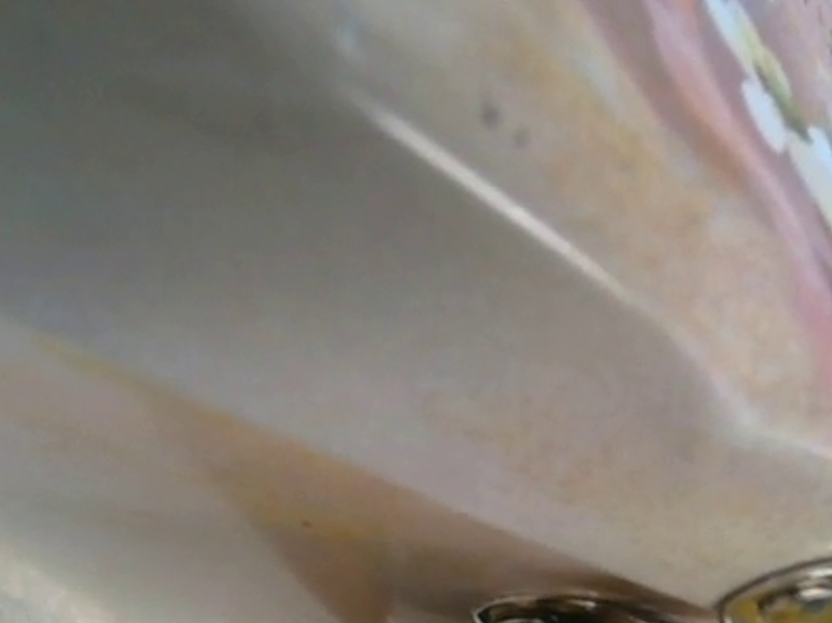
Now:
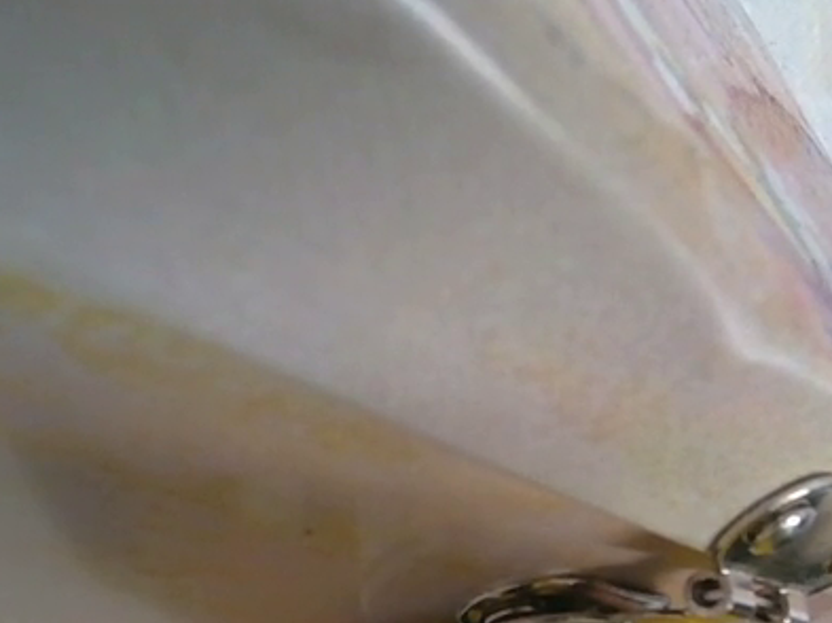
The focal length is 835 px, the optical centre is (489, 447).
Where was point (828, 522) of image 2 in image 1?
moved
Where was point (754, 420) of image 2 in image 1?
moved
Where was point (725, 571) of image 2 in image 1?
moved
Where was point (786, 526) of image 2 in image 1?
moved
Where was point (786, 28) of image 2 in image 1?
out of view
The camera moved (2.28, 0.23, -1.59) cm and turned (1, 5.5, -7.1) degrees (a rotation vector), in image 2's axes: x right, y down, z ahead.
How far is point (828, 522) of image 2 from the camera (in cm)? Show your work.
In image 1: it moved, so can't triangulate
Depth by eye ≈ 6.4 cm
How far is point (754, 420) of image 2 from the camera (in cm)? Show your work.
In image 1: it moved, so can't triangulate
Depth by eye ≈ 5.6 cm
